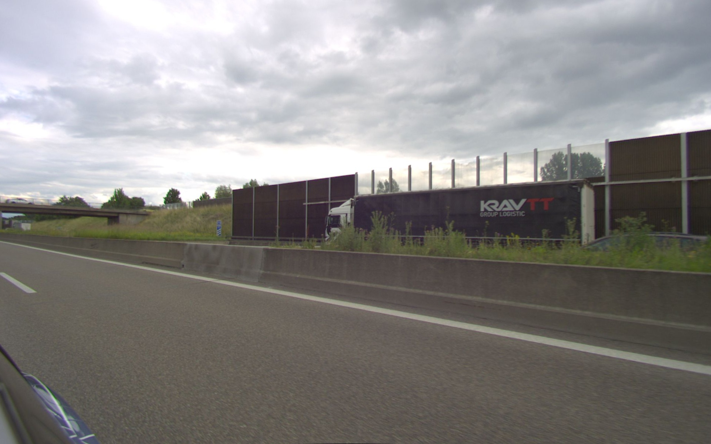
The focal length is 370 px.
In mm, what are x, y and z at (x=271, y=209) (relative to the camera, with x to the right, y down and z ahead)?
(-9282, -1290, 43969)

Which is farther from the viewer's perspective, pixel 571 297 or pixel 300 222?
pixel 300 222

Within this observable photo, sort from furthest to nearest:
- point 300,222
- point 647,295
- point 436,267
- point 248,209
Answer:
point 248,209 → point 300,222 → point 436,267 → point 647,295

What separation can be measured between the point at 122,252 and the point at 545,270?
17.8 m

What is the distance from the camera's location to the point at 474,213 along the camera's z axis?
1965 centimetres

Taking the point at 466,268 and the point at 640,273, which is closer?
the point at 640,273

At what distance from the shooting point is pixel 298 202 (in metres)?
40.7

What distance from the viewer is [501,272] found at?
5856 millimetres

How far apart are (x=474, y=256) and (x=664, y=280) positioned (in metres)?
2.61

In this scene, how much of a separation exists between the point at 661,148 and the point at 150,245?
1044 inches

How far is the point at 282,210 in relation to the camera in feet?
140

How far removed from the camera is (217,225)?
201 ft

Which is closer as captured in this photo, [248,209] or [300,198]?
[300,198]

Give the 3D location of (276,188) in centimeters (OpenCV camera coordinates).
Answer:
(-868, -369, 4347)

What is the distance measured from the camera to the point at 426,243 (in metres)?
8.95

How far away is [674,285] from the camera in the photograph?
4.45m

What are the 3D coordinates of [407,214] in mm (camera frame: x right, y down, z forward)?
(3485, -384, 22541)

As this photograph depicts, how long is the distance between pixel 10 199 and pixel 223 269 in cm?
8411

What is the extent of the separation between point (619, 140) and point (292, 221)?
30.1 metres

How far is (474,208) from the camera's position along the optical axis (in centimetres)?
1970

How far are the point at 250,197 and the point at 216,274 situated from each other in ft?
121

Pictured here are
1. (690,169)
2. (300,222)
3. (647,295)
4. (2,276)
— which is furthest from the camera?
(300,222)

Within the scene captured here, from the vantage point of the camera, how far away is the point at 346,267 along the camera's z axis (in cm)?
789
